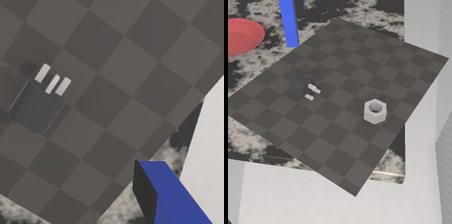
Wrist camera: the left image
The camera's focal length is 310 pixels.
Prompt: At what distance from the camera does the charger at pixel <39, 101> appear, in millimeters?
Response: The charger at pixel <39, 101> sits about 247 millimeters away.

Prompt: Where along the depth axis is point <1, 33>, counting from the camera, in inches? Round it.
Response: 10 inches, roughly.

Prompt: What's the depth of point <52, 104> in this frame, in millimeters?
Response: Somewhere near 250 millimeters.

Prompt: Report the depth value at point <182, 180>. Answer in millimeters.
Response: It's roughly 1312 millimeters from the lens.

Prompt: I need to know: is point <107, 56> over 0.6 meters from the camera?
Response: nope

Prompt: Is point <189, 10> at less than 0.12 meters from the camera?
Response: nope

